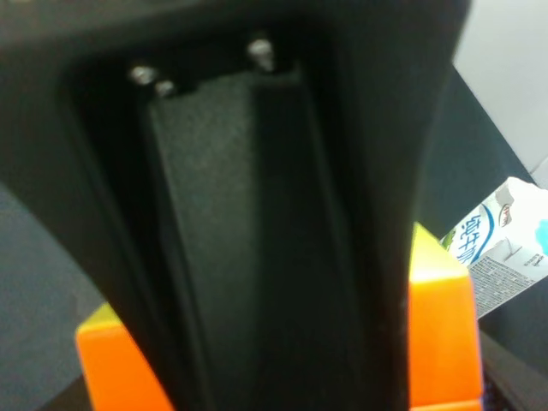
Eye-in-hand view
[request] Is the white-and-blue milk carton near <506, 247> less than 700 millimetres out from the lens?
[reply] yes
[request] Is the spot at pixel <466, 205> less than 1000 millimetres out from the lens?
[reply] yes
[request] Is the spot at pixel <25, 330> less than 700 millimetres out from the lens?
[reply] yes
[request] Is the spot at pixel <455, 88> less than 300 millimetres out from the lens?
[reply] no
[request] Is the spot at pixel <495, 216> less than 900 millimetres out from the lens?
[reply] yes
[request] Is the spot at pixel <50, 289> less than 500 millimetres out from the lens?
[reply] yes
